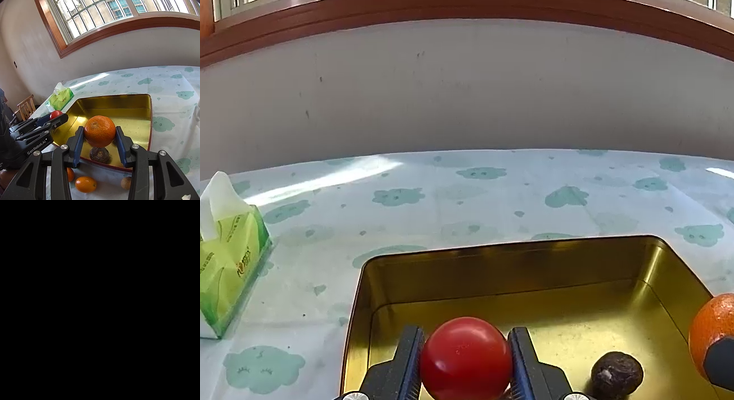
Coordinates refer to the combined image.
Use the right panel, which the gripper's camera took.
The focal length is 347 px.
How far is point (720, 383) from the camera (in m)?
0.094
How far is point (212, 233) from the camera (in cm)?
23.9
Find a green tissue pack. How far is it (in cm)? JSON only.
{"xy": [206, 279], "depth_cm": 22.1}
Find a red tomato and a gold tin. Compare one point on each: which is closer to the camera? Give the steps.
Red tomato: at (465, 361), depth ~ 10.0 cm
Gold tin: at (518, 270), depth ~ 26.2 cm
Depths: 10.0 < 26.2
Closer to the camera: red tomato
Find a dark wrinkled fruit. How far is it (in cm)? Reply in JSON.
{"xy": [617, 374], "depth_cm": 18.4}
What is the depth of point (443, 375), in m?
0.100
